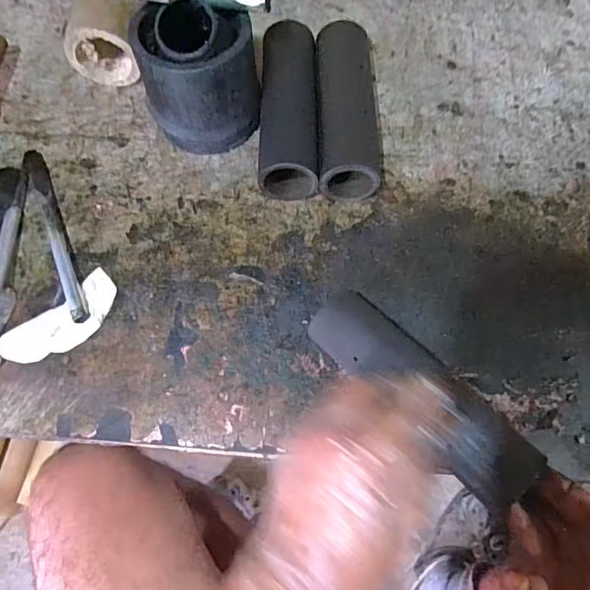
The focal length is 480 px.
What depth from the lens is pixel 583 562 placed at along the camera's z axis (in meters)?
0.275

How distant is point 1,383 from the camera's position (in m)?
0.388

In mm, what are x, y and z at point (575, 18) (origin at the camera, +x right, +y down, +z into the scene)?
(312, -307, 529)

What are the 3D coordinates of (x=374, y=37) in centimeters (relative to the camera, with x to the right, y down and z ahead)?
(8.9, -28.5, 52.7)

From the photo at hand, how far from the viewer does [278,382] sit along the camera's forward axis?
1.271 feet

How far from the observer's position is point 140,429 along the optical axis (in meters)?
0.373

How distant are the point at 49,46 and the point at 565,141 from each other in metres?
0.557

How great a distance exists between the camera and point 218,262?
1.398ft

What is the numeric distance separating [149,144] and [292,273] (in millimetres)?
201

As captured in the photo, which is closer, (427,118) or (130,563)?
(130,563)

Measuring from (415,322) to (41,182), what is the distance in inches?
14.59

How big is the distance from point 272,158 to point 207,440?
250 mm

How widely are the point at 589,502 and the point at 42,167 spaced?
0.518m

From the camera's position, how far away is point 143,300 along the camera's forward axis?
411 mm

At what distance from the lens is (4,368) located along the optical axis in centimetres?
39.2

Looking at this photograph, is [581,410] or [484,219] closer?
[581,410]

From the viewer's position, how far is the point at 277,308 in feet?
1.350

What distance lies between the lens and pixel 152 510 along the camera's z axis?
437 mm

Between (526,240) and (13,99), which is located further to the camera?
(13,99)

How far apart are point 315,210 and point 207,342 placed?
0.159 m

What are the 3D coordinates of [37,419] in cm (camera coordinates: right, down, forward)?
(-20.4, 9.9, 37.6)

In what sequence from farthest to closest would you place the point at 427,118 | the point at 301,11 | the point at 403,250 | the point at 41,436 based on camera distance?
the point at 301,11 > the point at 427,118 > the point at 403,250 > the point at 41,436

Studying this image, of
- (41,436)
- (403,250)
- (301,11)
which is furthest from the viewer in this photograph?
(301,11)
